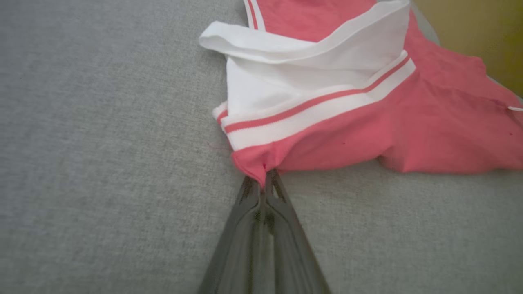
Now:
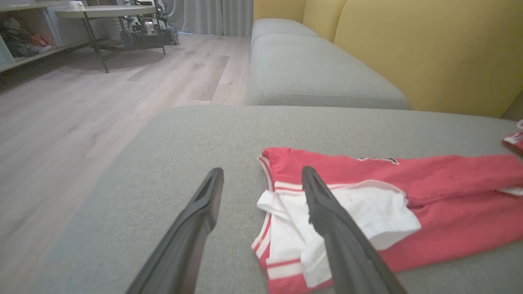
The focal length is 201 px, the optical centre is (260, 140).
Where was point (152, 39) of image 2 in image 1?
out of view
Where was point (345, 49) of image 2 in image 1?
out of view
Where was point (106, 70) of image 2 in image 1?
out of view
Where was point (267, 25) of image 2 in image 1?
out of view
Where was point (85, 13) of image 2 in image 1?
out of view
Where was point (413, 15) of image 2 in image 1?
out of view
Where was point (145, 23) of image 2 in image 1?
out of view
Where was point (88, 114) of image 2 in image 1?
out of view
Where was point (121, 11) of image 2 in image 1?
out of view
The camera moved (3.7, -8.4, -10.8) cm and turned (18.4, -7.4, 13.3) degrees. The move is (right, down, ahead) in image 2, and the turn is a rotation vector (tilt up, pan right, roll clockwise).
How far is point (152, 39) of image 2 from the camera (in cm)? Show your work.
In image 1: out of view, so can't triangulate
Estimated depth ≈ 227.5 cm
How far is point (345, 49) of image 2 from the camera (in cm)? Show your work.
In image 1: out of view, so can't triangulate
Estimated depth ≈ 124.3 cm
